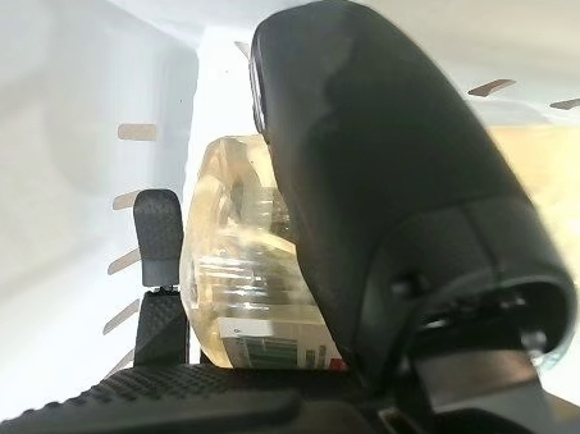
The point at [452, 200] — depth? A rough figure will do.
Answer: 5 centimetres
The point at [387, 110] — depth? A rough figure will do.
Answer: 6 centimetres
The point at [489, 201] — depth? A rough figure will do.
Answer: 5 centimetres
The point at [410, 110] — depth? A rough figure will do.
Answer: 6 centimetres
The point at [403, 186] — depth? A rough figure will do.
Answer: 5 centimetres
